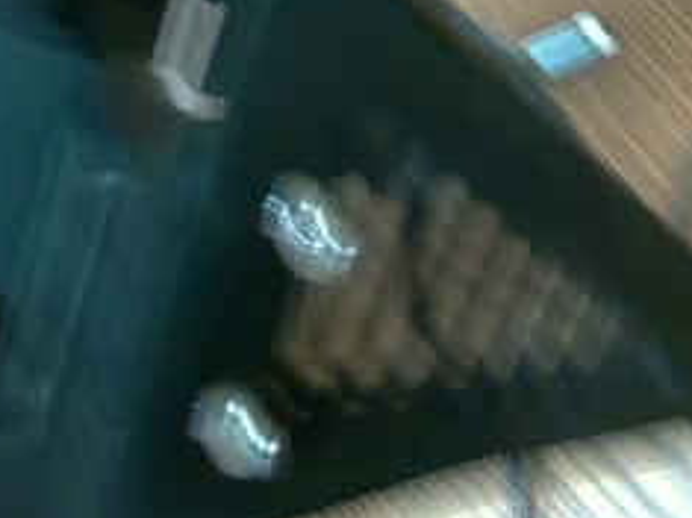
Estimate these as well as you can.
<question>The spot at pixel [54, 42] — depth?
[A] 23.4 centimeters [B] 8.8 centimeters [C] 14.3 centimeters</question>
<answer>B</answer>
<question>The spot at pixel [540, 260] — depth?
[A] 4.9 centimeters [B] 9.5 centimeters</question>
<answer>B</answer>
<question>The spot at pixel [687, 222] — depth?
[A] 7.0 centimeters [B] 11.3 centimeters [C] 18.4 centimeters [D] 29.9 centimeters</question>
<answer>D</answer>
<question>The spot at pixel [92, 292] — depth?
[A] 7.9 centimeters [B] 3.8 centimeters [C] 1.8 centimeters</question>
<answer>A</answer>
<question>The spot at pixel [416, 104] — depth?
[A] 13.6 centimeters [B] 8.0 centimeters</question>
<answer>B</answer>
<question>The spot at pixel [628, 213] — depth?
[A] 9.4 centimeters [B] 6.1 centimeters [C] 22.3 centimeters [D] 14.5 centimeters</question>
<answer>A</answer>
